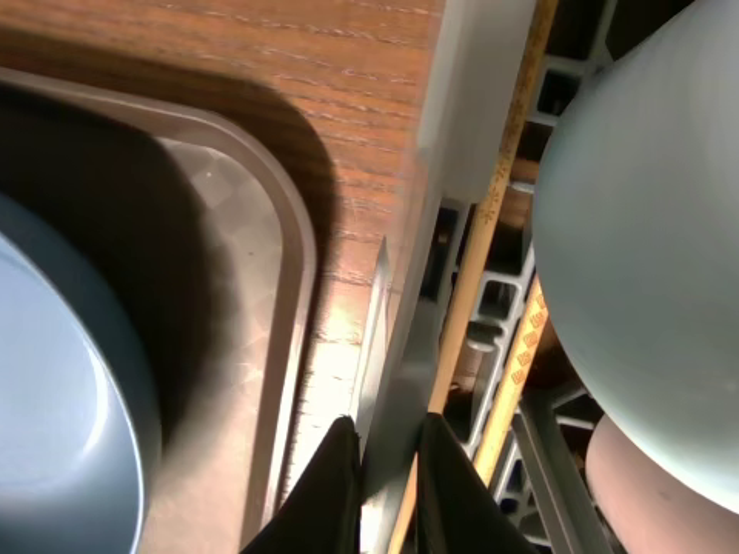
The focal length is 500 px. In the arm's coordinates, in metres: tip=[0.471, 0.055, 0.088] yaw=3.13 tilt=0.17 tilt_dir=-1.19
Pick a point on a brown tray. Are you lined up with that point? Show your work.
Brown tray: pixel (160, 190)
Spot straight below the gripper: (373, 458)
Gap right in the image ~ -0.084 m
Gap up in the image ~ 0.040 m
Image right, in the arm's axes = (cos(yaw), sin(yaw)) = (cos(3.13), sin(3.13)) = (-1.000, 0.012)
Image up, in the arm's axes = (-sin(yaw), cos(yaw)) = (-0.012, -1.000)
Move = gap right * image right + gap up * image up = -0.084 * (-1.000, 0.012) + 0.040 * (-0.012, -1.000) = (0.084, -0.041) m
Goal = tip + move = (0.471, 0.055) + (0.084, -0.041) = (0.555, 0.014) m
Length of the move = sqrt(0.084**2 + (-0.041)**2) = 0.093 m
Lined up (within 0.02 m)? 0.093 >= 0.02, so no
